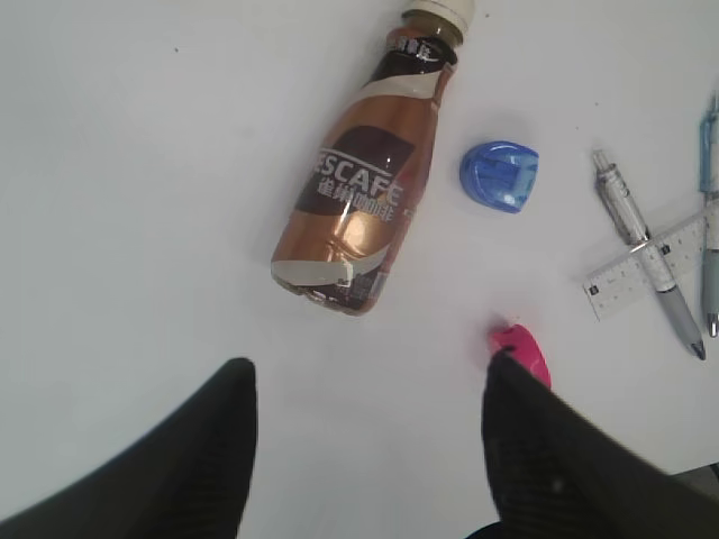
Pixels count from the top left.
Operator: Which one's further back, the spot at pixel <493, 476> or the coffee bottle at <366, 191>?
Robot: The coffee bottle at <366, 191>
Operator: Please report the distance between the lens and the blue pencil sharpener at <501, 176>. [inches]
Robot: ~11.9 in
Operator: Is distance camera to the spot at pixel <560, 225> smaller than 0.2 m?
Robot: No
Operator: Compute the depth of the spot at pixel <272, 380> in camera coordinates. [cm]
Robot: ~31.5 cm
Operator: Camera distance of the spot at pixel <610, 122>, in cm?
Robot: ~32.5 cm
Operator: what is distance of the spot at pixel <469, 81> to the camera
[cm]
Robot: ~30.9 cm
